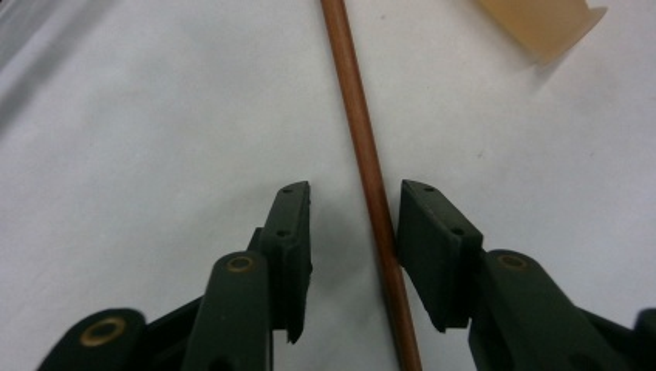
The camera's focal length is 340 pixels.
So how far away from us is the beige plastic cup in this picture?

about 0.105 m

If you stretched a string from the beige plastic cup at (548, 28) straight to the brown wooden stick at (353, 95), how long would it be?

about 0.064 m

